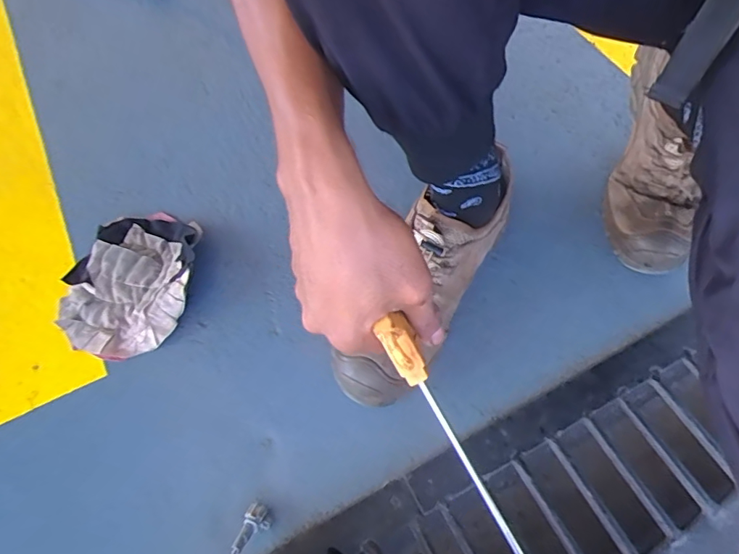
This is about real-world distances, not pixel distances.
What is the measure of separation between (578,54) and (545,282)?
388 mm

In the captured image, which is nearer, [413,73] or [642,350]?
[413,73]

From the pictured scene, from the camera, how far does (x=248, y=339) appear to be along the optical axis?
1.720ft

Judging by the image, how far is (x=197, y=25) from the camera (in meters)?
0.83

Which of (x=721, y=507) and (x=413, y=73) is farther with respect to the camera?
(x=721, y=507)

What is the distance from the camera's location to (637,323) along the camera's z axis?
1.697 feet

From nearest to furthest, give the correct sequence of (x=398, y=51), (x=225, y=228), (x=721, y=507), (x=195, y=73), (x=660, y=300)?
(x=398, y=51) < (x=721, y=507) < (x=660, y=300) < (x=225, y=228) < (x=195, y=73)

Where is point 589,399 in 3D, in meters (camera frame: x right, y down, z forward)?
(0.219, 0.122, 0.479)

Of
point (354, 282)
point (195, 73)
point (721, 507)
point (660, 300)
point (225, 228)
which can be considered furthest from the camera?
point (195, 73)

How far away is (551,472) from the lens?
54.6 cm

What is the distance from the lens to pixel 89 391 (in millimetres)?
520

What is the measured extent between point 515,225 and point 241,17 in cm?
38.4

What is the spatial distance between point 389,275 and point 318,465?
0.26 meters

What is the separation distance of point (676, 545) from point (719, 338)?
24.3cm

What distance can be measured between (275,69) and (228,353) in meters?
0.32

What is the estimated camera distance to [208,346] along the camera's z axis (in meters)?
0.53

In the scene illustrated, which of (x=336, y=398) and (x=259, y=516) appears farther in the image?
(x=336, y=398)

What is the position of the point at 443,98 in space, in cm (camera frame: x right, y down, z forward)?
(4.6, -11.1, 30.4)

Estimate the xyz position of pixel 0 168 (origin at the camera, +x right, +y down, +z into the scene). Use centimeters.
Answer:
(-51.7, -15.2, 71.7)

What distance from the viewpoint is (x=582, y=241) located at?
1.874 ft

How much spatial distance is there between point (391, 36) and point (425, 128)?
94 millimetres

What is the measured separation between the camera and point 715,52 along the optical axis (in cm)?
29.5

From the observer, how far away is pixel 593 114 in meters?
0.66
